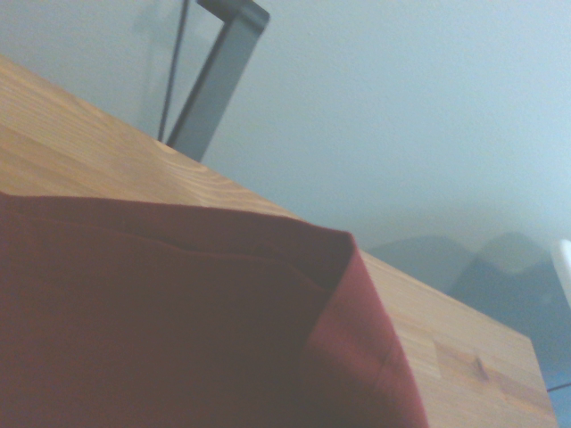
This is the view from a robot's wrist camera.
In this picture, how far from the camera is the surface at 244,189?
I'd estimate 37.0 cm.

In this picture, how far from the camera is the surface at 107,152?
I'd estimate 30.0 cm.

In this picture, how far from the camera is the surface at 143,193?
I'd estimate 30.2 cm.

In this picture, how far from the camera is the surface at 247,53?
I'd estimate 46.3 cm.

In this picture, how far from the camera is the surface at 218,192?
I'd estimate 34.8 cm.

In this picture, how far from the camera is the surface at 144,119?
I'd estimate 70.2 cm.

